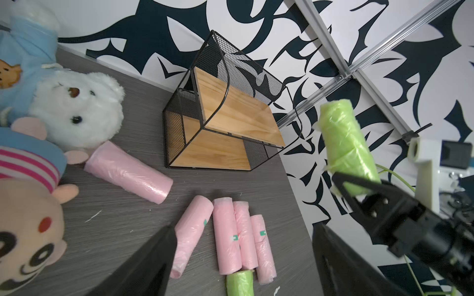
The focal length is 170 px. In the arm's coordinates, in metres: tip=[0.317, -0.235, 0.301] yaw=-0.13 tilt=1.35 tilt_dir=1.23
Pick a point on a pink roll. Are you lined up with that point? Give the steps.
Pink roll: pixel (111, 164)
Going straight down, the gripper lands at: (110, 288)
Error right in the image ≈ -0.082 m
Error up in the image ≈ 0.141 m
Image right, in the arm's axes = (cos(yaw), sin(yaw)) = (cos(-0.13), sin(-0.13)) = (0.992, -0.130)
Image up, in the arm's axes = (-sin(yaw), cos(yaw)) = (0.130, 0.992)
Move = error right * image right + error up * image up = -0.082 * (0.992, -0.130) + 0.141 * (0.130, 0.992) = (-0.063, 0.151) m
Goal = tip + move = (0.317, -0.235) + (-0.063, 0.151) = (0.254, -0.084) m
Distance to move = sqrt((-0.063)^2 + 0.151^2) = 0.164 m
Lined up (within 0.02 m)? 0.164 >= 0.02, so no
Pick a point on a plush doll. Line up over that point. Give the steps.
Plush doll: pixel (74, 101)
Going straight down, the gripper lands at: (110, 288)
Error right in the image ≈ -0.158 m
Error up in the image ≈ 0.174 m
Image right, in the arm's axes = (cos(yaw), sin(yaw)) = (cos(-0.13), sin(-0.13)) = (0.992, -0.130)
Image up, in the arm's axes = (-sin(yaw), cos(yaw)) = (0.130, 0.992)
Move = error right * image right + error up * image up = -0.158 * (0.992, -0.130) + 0.174 * (0.130, 0.992) = (-0.134, 0.193) m
Goal = tip + move = (0.317, -0.235) + (-0.134, 0.193) = (0.183, -0.042) m
Distance to move = sqrt((-0.134)^2 + 0.193^2) = 0.235 m
Lined up already (within 0.02 m)? 0.235 >= 0.02, so no
